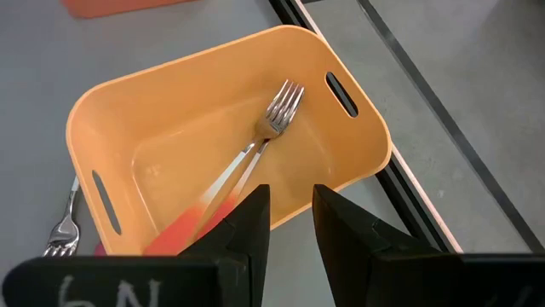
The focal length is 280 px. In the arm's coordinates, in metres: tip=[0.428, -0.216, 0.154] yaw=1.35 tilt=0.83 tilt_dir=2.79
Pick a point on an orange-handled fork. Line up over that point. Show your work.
Orange-handled fork: pixel (278, 116)
Spot straight below the gripper: (260, 247)
Gap right in the image ≈ 0.013 m
Gap up in the image ≈ 0.120 m
Image right, in the arm's axes = (cos(yaw), sin(yaw)) = (cos(1.35), sin(1.35)) = (0.219, 0.976)
Image up, in the arm's axes = (-sin(yaw), cos(yaw)) = (-0.976, 0.219)
Move = gap right * image right + gap up * image up = 0.013 * (0.219, 0.976) + 0.120 * (-0.976, 0.219) = (-0.114, 0.039) m
Goal = tip + move = (0.428, -0.216) + (-0.114, 0.039) = (0.314, -0.177) m
Length of the move = sqrt((-0.114)^2 + 0.039^2) = 0.120 m
Lined up before moving (within 0.02 m)? 0.120 >= 0.02, so no
